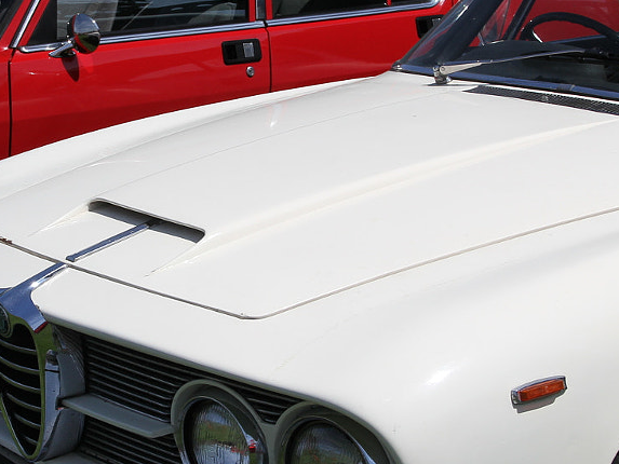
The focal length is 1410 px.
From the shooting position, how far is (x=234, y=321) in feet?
8.63

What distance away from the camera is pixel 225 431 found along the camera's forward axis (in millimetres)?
2598

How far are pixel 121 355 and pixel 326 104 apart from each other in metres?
1.42

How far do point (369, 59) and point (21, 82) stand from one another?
5.33 ft

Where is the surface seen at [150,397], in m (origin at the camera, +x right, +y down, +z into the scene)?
(-0.31, 0.32, 2.73)

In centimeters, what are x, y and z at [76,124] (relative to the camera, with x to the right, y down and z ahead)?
(-82, -38, 490)

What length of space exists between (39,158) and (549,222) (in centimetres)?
148

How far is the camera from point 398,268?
2.76m

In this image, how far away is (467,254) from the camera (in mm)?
2798

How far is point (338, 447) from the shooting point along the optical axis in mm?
2467

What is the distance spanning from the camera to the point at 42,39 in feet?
15.9

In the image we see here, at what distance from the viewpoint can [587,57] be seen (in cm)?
394

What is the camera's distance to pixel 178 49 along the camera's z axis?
5177mm

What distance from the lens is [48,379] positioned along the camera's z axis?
9.30 ft

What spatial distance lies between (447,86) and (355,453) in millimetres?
1764

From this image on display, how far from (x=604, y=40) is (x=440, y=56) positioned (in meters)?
0.47

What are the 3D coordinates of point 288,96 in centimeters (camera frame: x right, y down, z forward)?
(-6, -41, 426)
